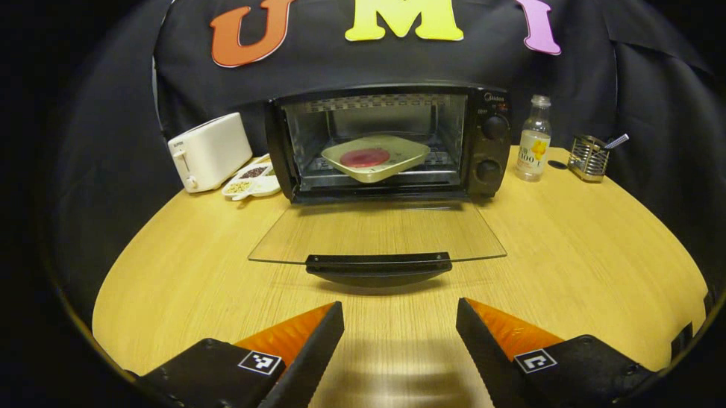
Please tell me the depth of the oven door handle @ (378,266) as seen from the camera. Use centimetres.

About 20.2 centimetres.

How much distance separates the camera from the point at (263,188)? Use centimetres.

About 43.0 centimetres.

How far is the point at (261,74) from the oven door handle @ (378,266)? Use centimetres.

About 68.7 centimetres.

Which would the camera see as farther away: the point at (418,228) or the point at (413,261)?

The point at (418,228).

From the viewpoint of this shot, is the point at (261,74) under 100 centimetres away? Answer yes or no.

Yes.

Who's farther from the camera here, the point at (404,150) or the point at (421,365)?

The point at (404,150).

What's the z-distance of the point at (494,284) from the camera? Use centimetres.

About 20.5 centimetres.

